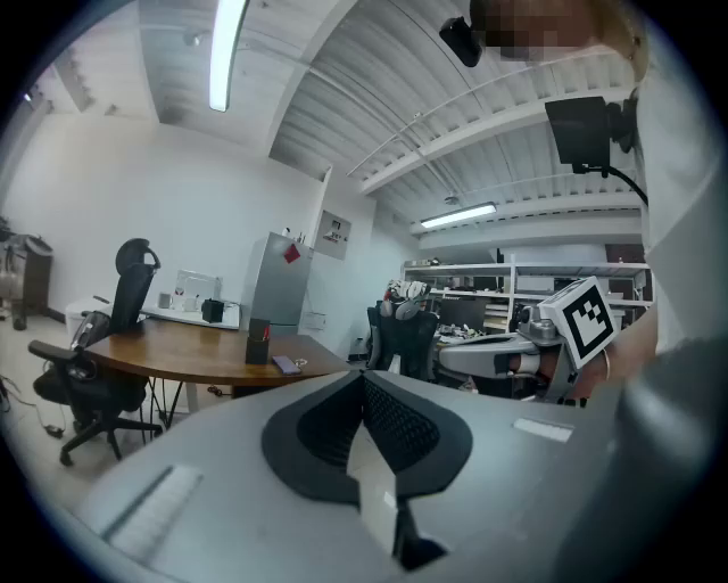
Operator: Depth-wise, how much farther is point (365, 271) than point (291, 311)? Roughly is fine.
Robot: 106 cm
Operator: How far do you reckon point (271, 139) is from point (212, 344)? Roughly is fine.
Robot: 232 cm
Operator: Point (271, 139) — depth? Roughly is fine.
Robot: 153 cm
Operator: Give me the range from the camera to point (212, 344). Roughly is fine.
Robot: 58 cm
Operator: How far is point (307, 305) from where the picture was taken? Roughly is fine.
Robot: 214 cm
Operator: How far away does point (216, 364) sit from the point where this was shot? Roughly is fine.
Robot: 44 cm
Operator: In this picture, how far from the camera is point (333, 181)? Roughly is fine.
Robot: 227 cm
